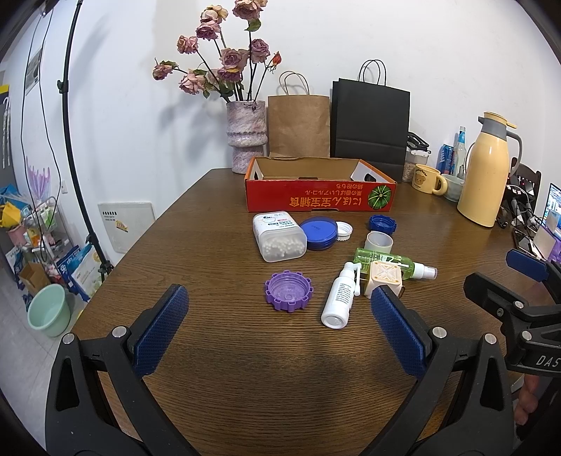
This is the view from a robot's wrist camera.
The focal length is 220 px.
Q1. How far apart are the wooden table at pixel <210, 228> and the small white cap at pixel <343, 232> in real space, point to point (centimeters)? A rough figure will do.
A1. 24 centimeters

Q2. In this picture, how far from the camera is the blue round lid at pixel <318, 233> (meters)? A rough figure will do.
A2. 0.33 meters

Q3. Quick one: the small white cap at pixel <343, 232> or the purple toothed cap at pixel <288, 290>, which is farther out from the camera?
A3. the small white cap

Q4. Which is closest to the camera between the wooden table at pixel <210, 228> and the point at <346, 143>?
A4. the wooden table at pixel <210, 228>

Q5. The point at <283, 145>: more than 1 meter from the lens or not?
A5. no

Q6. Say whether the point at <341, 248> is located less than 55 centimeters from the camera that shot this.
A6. yes

